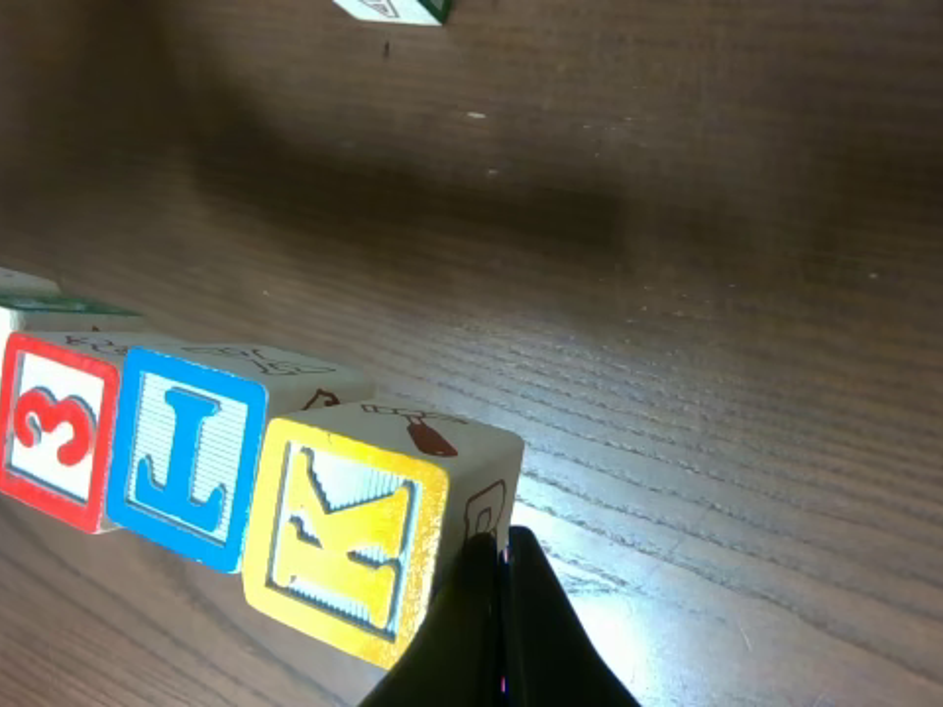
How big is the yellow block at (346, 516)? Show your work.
True span ≈ 2.8 cm
Edge pixels: (311, 635), (368, 445)
Apparent span = √((368 − 311)² + (635 − 445)²) = 198 px
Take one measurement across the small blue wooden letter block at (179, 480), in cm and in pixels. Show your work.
True span ≈ 3.0 cm
Edge pixels: (168, 546), (199, 366)
Apparent span = √((199 − 168)² + (546 − 366)²) = 183 px
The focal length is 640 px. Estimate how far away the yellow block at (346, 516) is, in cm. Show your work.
Distance from the camera = focal length × true span / apparent span = 640 × 2.8 / 198 = 9.1 cm
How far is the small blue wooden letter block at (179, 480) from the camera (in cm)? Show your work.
Distance from the camera = focal length × true span / apparent span = 640 × 3.0 / 183 = 10.5 cm
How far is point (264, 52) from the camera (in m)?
0.209
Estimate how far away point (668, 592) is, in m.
0.180
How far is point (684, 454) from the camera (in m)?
0.176
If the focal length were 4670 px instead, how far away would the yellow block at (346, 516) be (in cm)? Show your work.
Distance from the camera = focal length × true span / apparent span = 4670 × 2.8 / 198 = 66.0 cm
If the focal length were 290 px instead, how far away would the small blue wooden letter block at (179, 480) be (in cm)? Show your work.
Distance from the camera = focal length × true span / apparent span = 290 × 3.0 / 183 = 4.8 cm
